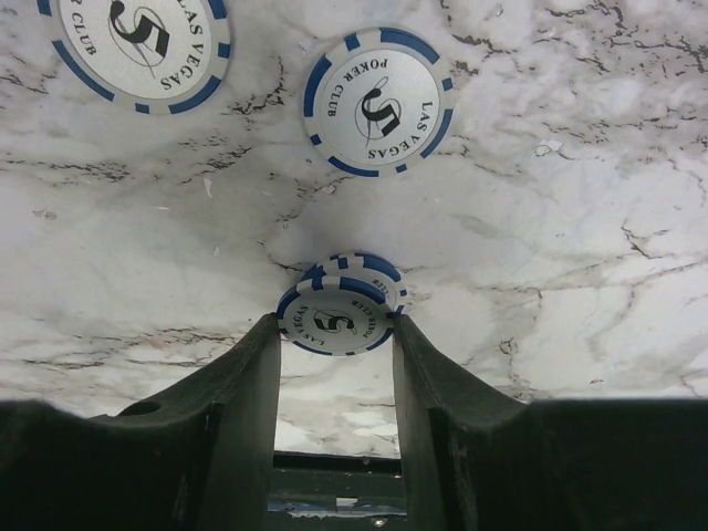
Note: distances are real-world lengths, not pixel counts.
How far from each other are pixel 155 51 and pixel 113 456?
94 mm

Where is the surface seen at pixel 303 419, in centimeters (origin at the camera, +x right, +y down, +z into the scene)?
(-2.9, 8.2, 23.3)

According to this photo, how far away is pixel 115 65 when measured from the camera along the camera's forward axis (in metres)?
0.103

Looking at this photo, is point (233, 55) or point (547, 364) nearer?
point (233, 55)

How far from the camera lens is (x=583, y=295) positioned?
0.591ft

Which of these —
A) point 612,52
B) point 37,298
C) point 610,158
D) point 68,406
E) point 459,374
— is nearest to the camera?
point 459,374

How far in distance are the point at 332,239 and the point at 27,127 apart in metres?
0.090

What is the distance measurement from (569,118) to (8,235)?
6.88 inches

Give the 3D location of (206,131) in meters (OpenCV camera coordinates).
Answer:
(-0.041, -0.037, 0.118)

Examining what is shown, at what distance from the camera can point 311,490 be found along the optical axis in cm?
30.5

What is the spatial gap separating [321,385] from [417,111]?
14.0 cm

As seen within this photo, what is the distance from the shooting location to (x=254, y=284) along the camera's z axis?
0.525ft

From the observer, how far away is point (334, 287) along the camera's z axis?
13.4cm

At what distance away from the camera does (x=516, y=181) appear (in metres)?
0.138

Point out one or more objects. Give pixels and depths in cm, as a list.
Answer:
- white-and-blue chip (334, 313): 14.1 cm

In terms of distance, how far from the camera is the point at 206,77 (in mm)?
107

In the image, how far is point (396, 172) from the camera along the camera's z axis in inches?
5.15

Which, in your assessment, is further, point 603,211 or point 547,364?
point 547,364
